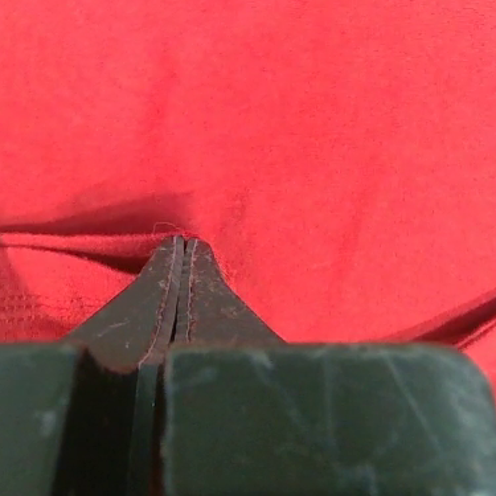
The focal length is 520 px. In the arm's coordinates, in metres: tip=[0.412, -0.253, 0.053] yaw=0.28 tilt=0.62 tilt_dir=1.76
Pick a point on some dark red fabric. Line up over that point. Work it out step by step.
Dark red fabric: at (310, 65)
Going straight down, the gripper lands at: (184, 216)
Error right in the image: about 0.041 m
Error up in the image: about 0.051 m
Image right, in the arm's axes = (cos(yaw), sin(yaw)) = (cos(0.28), sin(0.28)) = (0.961, 0.276)
Image up, in the arm's axes = (-sin(yaw), cos(yaw)) = (-0.276, 0.961)
Move = error right * image right + error up * image up = 0.041 * (0.961, 0.276) + 0.051 * (-0.276, 0.961) = (0.025, 0.060) m
New position = tip + move = (0.412, -0.253) + (0.025, 0.060) = (0.437, -0.193) m
Length of the move = sqrt(0.025^2 + 0.060^2) = 0.065 m
Lined up already (within 0.02 m)? 0.065 >= 0.02, so no
